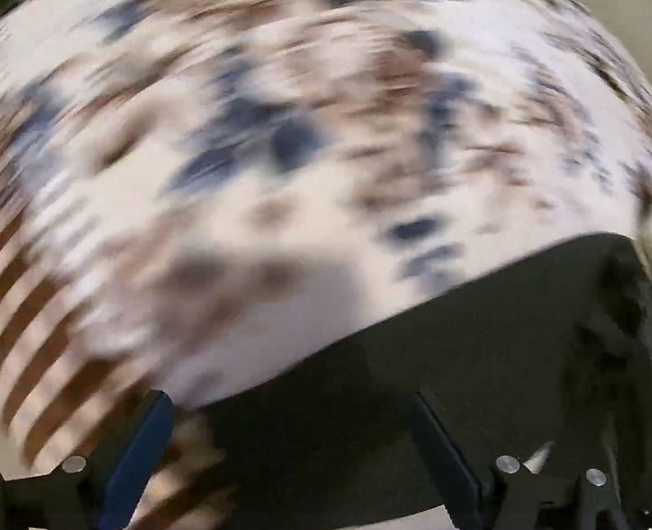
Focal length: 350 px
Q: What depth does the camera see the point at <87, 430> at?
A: Approximately 0.134 metres.
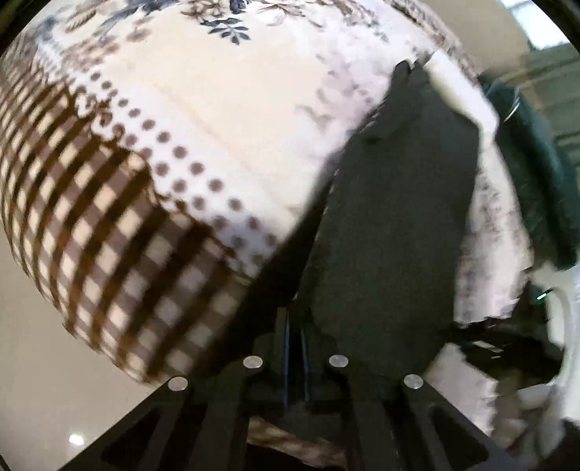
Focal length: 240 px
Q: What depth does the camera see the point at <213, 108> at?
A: Approximately 0.173 metres.
